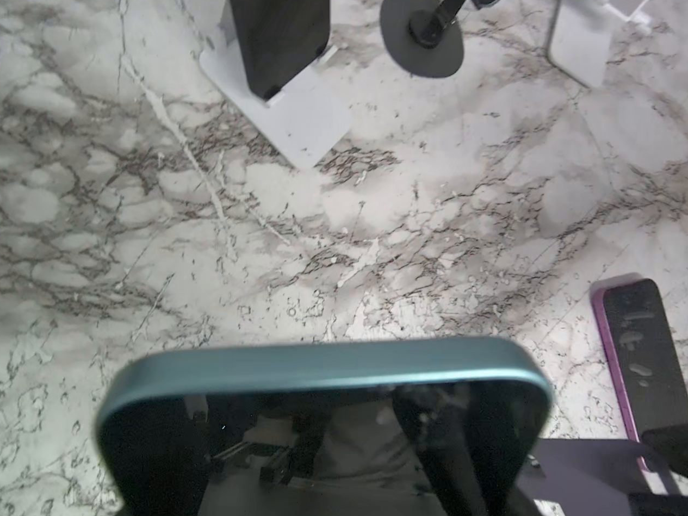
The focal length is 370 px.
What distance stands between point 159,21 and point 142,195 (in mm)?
126

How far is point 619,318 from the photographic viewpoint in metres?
0.33

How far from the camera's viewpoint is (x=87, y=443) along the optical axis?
0.20 m

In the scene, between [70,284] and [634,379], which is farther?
[634,379]

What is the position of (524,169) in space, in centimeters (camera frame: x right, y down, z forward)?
(16.2, -7.5, 34.5)

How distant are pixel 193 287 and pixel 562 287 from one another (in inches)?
12.02

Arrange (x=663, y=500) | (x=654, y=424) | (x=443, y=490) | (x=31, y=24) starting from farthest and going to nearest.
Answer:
(x=654, y=424)
(x=31, y=24)
(x=663, y=500)
(x=443, y=490)

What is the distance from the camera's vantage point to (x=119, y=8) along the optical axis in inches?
10.03

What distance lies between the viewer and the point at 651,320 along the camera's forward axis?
1.126ft

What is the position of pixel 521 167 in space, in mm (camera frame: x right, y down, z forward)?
(160, -77, 345)

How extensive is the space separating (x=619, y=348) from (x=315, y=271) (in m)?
0.27

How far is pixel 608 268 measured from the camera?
0.35 metres

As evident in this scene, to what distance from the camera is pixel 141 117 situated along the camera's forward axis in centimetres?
24.6

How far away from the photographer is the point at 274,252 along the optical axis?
25.7 cm

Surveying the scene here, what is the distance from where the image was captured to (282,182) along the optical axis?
26.9cm

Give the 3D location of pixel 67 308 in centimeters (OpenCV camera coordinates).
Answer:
(-16.9, 2.9, 21.0)

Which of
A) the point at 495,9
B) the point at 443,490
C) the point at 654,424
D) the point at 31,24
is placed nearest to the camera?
the point at 443,490

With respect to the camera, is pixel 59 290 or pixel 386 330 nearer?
pixel 59 290

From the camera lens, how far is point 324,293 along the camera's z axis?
0.864ft

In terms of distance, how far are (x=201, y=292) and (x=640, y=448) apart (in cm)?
25.5

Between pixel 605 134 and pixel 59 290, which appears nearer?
pixel 59 290

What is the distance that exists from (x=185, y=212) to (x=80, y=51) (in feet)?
0.41

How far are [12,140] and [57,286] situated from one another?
3.64 inches
